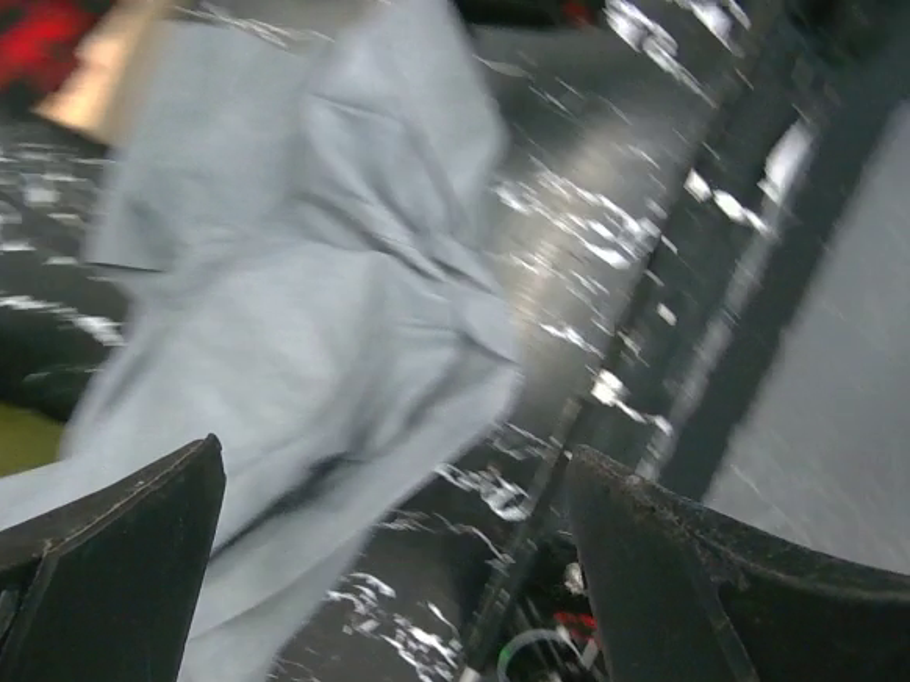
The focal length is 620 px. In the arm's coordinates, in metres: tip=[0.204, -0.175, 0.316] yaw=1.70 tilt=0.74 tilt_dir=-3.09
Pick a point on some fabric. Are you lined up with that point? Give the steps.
Fabric: at (293, 219)
Where the gripper would land if lowered straight down: (374, 368)
Error right in the image: about -0.048 m
Error up in the image: about 0.084 m
Image right, in the arm's axes = (cos(yaw), sin(yaw)) = (cos(1.70), sin(1.70)) = (-0.129, 0.992)
Image up, in the arm's axes = (-sin(yaw), cos(yaw)) = (-0.992, -0.129)
Move = error right * image right + error up * image up = -0.048 * (-0.129, 0.992) + 0.084 * (-0.992, -0.129) = (-0.077, -0.058) m
Goal = tip + move = (0.204, -0.175) + (-0.077, -0.058) = (0.127, -0.233) m
Length of the move = sqrt((-0.077)^2 + (-0.058)^2) = 0.096 m
Lined up (within 0.02 m)? 0.096 >= 0.02, so no
